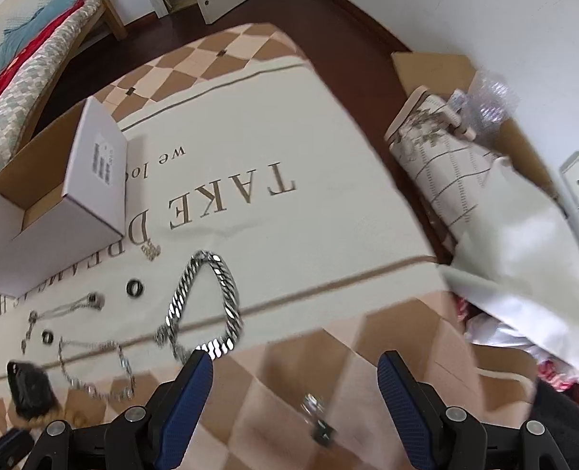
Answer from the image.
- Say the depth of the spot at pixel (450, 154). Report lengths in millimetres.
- About 484 mm
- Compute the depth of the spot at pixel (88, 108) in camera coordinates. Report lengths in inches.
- About 7.5 in
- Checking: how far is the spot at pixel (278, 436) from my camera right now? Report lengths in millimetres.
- About 143 mm
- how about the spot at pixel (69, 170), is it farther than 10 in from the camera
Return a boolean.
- False
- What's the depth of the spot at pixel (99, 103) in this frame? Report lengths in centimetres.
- About 21.0 cm
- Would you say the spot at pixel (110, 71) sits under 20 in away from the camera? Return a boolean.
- False
